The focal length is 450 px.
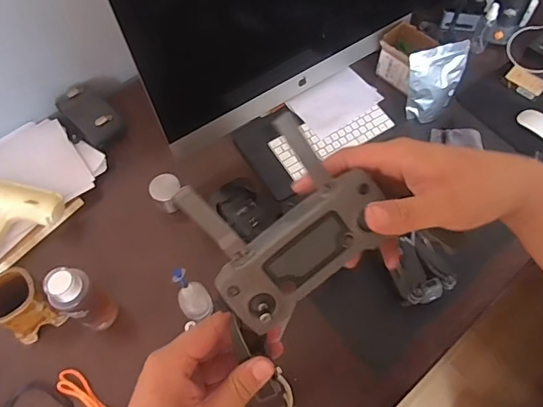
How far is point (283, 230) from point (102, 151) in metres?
0.788

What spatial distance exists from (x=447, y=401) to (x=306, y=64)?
1183 mm

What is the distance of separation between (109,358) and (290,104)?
664mm

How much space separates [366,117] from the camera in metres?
1.030

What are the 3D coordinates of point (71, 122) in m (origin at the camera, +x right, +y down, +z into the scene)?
(-0.459, -0.190, 1.033)

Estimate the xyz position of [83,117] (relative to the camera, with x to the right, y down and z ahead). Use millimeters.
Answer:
(-431, -202, 1029)

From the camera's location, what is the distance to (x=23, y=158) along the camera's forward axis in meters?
1.022

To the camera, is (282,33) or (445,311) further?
(282,33)

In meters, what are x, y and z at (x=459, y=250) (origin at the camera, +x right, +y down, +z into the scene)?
(0.343, 0.083, 0.819)

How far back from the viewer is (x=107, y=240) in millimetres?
973

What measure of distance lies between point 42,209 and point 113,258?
0.172m

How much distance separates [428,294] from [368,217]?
0.590 m

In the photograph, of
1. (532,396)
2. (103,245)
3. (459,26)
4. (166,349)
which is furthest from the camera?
(532,396)

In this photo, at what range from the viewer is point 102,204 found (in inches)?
39.05

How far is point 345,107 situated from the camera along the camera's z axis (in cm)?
104.9

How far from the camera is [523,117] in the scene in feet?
3.377

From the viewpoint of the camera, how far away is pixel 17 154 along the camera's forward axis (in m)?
1.031

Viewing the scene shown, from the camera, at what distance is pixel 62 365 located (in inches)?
34.44

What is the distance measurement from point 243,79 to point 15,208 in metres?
0.602

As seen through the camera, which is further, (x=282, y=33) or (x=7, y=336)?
(x=282, y=33)

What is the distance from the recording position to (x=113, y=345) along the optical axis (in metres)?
0.942

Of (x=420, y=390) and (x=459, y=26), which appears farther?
(x=420, y=390)

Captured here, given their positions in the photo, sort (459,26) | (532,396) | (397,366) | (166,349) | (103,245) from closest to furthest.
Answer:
(166,349), (397,366), (103,245), (459,26), (532,396)
